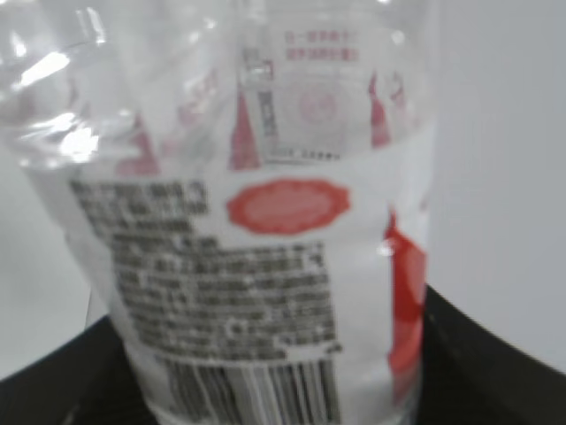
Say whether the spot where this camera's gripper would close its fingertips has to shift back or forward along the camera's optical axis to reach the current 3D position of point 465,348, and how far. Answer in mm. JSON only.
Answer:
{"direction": "back", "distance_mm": 46}

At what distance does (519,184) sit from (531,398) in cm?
24.2

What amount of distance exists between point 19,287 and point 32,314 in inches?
0.85

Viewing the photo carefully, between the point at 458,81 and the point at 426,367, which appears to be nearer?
the point at 426,367

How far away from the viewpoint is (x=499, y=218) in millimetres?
271

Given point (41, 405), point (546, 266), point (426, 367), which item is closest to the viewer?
point (41, 405)

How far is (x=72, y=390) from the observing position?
64 millimetres

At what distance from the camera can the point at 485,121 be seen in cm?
27.6

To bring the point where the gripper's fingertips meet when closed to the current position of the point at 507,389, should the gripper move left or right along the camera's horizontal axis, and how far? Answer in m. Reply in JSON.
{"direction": "right", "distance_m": 0.033}

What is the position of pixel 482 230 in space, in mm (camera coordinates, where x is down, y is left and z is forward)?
(21, -123, 272)

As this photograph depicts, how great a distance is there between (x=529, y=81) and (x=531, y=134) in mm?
33

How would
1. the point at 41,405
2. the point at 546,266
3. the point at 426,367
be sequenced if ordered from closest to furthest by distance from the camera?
the point at 41,405, the point at 426,367, the point at 546,266

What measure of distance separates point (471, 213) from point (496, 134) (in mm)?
52

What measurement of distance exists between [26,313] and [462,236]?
0.980ft

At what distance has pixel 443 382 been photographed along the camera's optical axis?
0.07m

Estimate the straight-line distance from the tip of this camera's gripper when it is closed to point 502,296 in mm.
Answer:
200

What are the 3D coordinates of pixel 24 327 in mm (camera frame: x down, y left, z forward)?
(91, 182, 305)

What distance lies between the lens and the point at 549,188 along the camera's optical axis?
0.881 ft

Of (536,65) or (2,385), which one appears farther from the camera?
(536,65)

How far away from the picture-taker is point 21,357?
304 millimetres

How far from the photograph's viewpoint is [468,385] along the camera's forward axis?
65 mm

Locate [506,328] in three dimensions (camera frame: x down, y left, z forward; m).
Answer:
(0.079, -0.133, 0.263)

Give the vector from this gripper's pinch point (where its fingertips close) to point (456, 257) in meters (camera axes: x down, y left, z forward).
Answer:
(0.012, -0.108, 0.151)

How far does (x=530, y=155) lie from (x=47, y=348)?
0.35m

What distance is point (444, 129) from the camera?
278 mm

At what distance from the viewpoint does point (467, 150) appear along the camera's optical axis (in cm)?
27.6

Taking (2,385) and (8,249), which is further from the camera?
(8,249)
